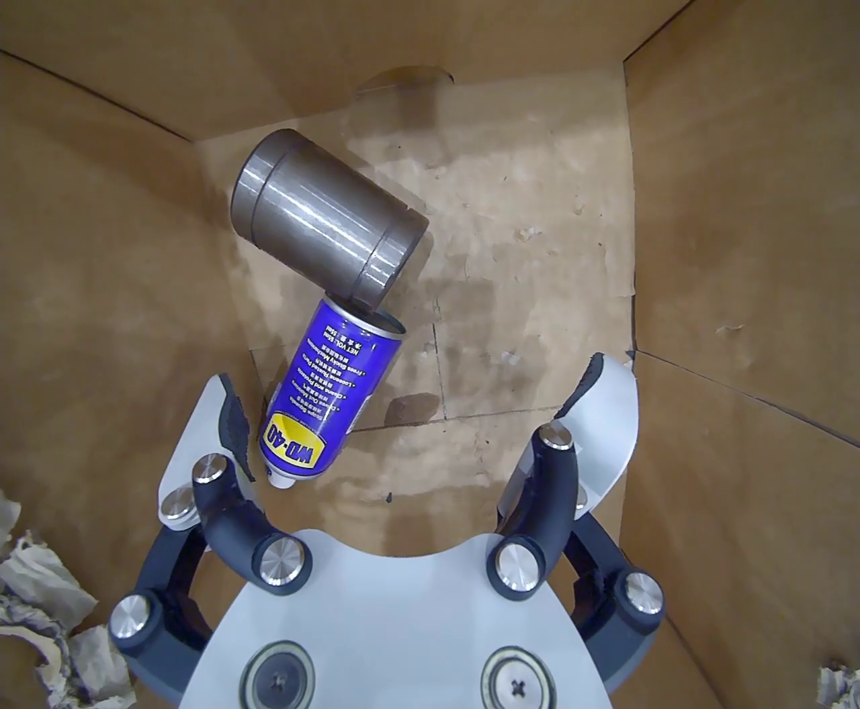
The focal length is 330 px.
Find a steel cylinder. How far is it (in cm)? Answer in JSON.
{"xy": [328, 221], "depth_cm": 12.1}
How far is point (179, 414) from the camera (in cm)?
13.4
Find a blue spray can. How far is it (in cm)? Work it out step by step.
Position in the image: (328, 397)
Endpoints: (284, 376), (360, 414)
Apparent size = √((360 − 284)² + (414 − 376)²) = 85 px
Actual size ≈ 3.9 cm
Depth = focal length × actual size ÷ apparent size = 330 × 3.9 ÷ 85 = 15.1 cm
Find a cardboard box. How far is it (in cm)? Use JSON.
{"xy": [740, 235], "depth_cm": 10.6}
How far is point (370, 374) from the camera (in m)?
0.146
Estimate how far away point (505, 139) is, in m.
0.154
